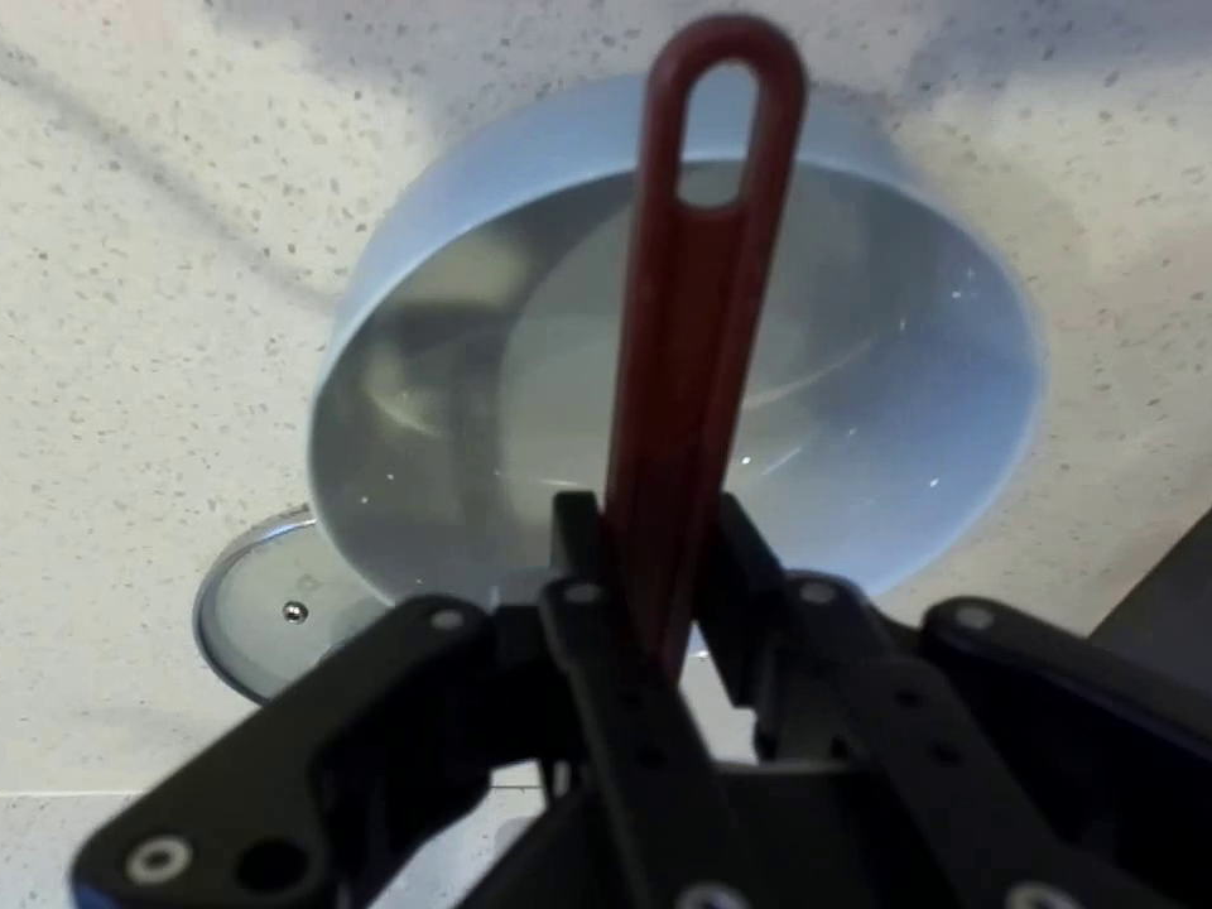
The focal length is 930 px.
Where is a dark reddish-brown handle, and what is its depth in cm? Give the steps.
Position in the image: (698, 248)
Edges: (622, 328), (750, 354)
Span in the image = √((750 - 622)² + (354 - 328)²) = 131 px
Actual span ≈ 1.9 cm
Depth = focal length × actual span / span in the image = 930 × 1.9 / 131 = 13.5 cm
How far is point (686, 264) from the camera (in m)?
0.129
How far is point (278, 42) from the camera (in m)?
0.214
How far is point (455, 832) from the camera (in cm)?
50.7
